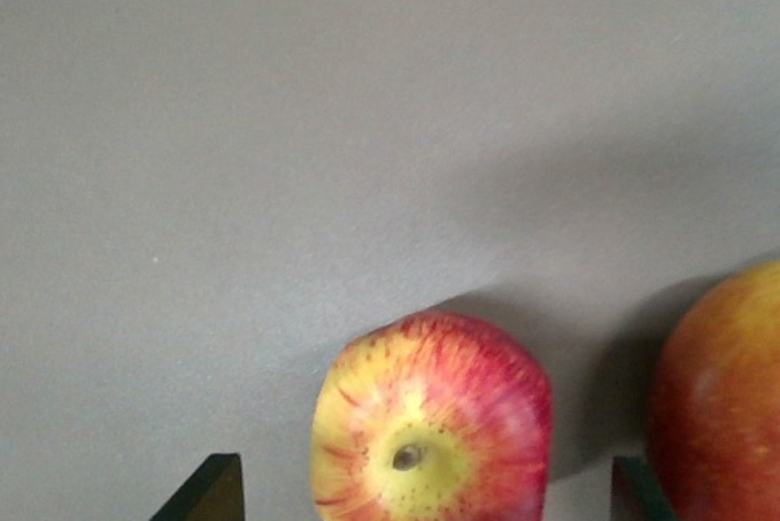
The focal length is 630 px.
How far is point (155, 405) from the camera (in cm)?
23.1
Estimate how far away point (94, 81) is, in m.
0.23
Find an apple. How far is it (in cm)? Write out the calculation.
Pixel: (431, 449)
Edge pixels: (313, 436), (548, 457)
Apparent size = sqrt((548 - 313)^2 + (457 - 436)^2) = 236 px
Real size: about 6.0 cm
Distance = focal length * real size / apparent size = 630 * 6.0 / 236 = 16.0 cm
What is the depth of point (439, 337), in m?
0.16
